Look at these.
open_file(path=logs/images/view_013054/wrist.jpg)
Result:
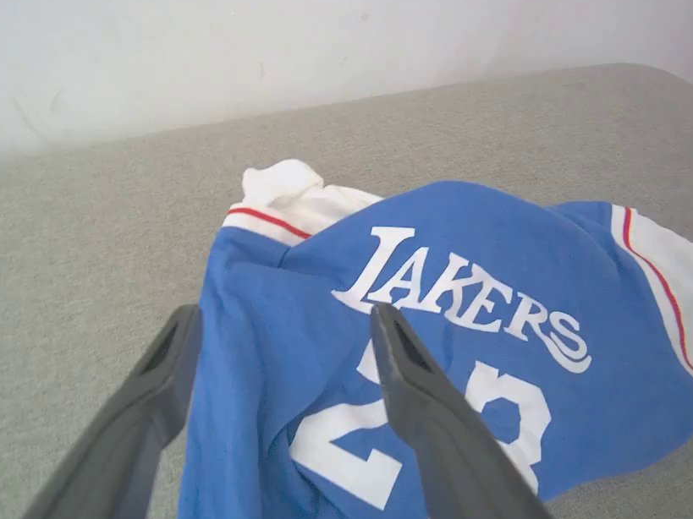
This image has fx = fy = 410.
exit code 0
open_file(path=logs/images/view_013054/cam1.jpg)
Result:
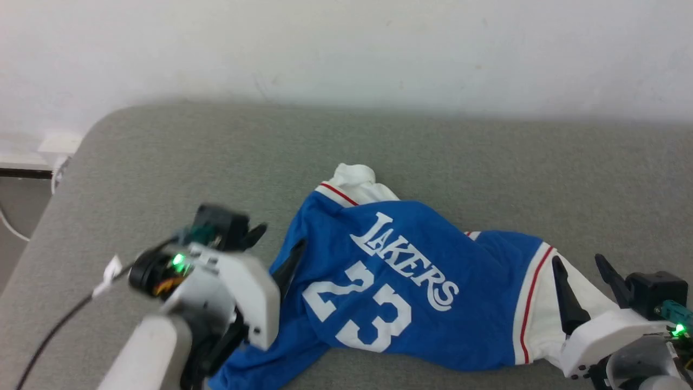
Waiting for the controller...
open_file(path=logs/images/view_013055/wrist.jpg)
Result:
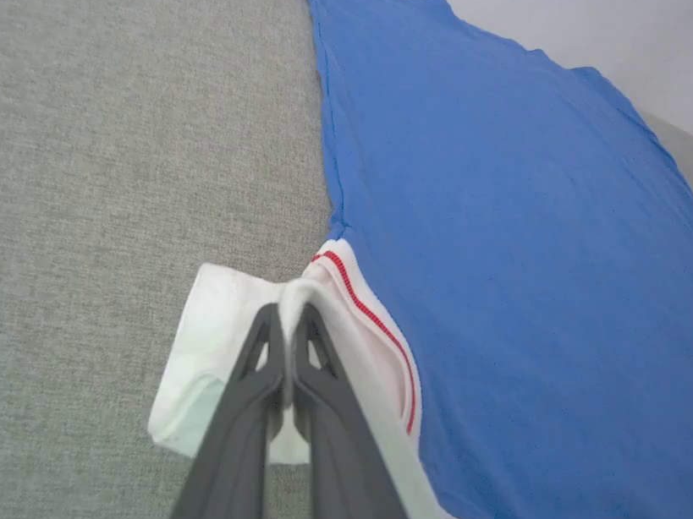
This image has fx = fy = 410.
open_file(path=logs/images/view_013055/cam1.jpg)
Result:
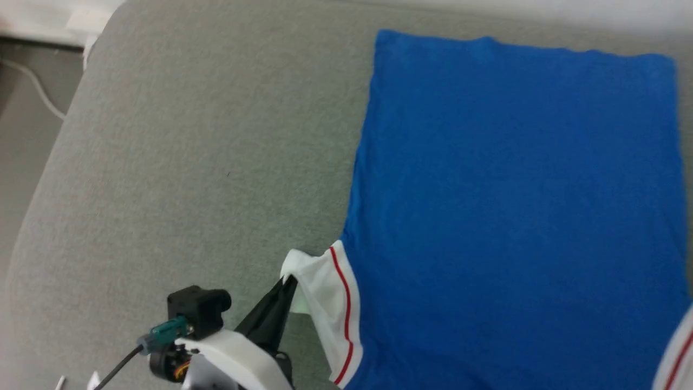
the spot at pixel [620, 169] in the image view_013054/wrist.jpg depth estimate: 16 in
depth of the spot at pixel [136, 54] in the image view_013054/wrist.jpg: 17 in
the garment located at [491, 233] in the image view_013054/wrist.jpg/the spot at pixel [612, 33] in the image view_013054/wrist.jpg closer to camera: the garment located at [491, 233] in the image view_013054/wrist.jpg
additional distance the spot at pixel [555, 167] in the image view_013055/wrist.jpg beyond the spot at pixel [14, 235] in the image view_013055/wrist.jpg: 7 in
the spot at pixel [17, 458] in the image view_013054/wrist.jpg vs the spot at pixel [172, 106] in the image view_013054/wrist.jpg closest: the spot at pixel [17, 458] in the image view_013054/wrist.jpg
